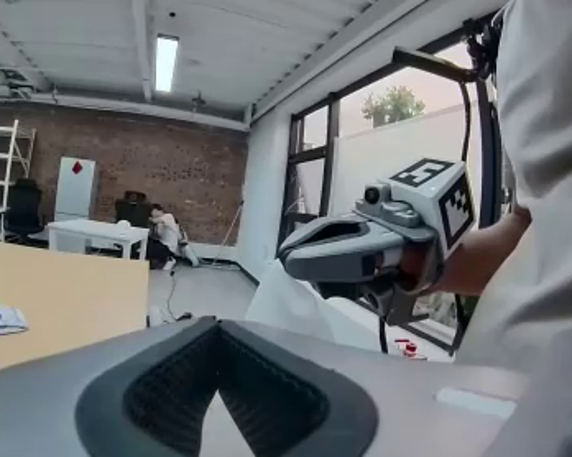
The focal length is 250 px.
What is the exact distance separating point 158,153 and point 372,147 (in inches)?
131.10

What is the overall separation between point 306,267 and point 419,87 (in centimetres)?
246.2

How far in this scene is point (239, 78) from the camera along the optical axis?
3.048 meters

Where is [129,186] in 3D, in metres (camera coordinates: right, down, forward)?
(-2.618, -0.685, 3.569)

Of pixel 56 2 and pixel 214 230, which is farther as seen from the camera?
pixel 214 230

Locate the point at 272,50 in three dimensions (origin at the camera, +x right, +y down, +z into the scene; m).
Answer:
(-0.055, -1.980, 2.396)

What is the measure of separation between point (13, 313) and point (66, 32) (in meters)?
3.177

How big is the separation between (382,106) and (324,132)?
939 mm

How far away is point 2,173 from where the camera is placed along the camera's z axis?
2325 millimetres

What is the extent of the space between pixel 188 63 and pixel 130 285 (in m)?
2.981

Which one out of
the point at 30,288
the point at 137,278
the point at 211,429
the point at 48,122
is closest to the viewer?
the point at 30,288

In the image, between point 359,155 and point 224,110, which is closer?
point 359,155

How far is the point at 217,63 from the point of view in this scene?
263.6 cm

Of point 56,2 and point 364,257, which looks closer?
point 364,257

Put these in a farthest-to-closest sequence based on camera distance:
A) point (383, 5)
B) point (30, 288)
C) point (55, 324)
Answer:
point (383, 5)
point (30, 288)
point (55, 324)

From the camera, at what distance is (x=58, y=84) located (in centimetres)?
266.4

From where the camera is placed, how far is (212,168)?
423.3 centimetres

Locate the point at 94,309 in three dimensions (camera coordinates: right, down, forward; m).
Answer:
(-0.587, 0.283, 0.623)

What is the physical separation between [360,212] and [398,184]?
47mm

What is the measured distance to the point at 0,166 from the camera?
229.0 centimetres

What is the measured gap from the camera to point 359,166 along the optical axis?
2585 mm

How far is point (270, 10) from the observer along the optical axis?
1760mm

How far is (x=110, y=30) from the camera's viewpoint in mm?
1722
